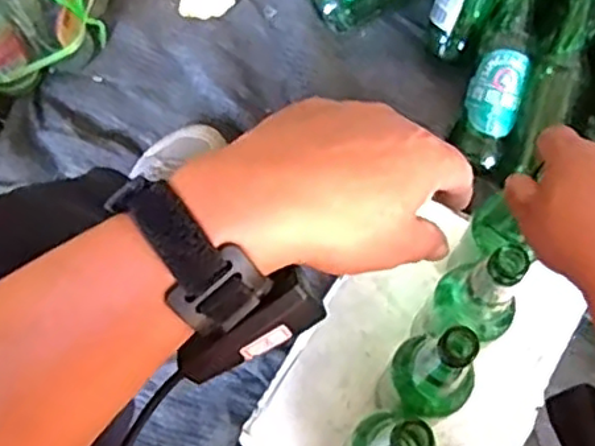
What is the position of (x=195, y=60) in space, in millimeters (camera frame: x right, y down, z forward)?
(-130, -209, 977)

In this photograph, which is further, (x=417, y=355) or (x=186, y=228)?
(x=417, y=355)

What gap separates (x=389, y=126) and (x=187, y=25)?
0.696 metres

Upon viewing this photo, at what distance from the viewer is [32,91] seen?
38.16 inches

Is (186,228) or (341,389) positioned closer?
(186,228)

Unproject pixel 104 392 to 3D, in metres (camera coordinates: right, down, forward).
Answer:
(-0.078, 0.069, 0.310)

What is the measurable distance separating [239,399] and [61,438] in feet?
1.709

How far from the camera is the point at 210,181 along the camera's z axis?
0.308 m

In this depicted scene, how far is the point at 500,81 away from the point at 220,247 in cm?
66.1

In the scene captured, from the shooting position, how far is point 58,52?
3.038 feet

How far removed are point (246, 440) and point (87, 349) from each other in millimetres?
446

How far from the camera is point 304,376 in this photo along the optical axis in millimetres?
734

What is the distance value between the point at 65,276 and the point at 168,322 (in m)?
0.045

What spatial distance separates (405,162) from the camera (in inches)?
13.44

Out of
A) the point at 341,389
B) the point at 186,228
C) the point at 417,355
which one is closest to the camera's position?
the point at 186,228

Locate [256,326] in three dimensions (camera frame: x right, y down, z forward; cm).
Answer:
(-1.8, 4.7, 34.3)

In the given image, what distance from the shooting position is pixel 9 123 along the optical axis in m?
0.934

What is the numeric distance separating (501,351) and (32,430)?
52.3 centimetres

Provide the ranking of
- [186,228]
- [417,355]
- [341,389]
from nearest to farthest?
1. [186,228]
2. [417,355]
3. [341,389]

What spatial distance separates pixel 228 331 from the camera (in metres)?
0.342

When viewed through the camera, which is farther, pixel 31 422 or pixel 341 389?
pixel 341 389

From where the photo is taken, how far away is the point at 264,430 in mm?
719

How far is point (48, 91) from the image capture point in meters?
0.964
